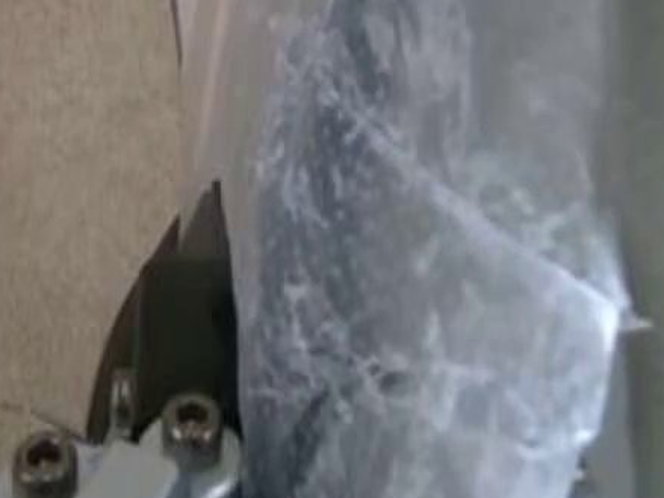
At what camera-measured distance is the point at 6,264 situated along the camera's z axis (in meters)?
0.422

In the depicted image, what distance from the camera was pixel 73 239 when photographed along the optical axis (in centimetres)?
44.8

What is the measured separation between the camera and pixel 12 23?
0.479 metres

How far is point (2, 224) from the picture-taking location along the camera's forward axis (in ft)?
1.406

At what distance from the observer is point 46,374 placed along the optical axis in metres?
0.412

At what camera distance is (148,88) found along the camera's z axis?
511 mm
